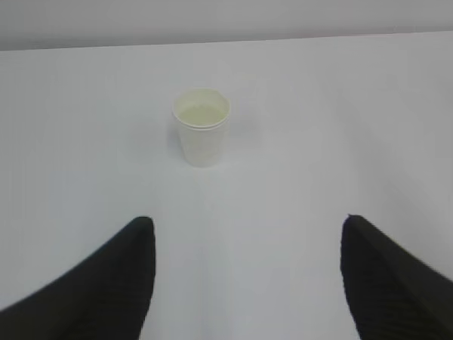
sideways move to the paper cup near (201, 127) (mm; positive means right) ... -49
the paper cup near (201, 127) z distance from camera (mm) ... 420
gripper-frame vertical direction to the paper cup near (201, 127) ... down
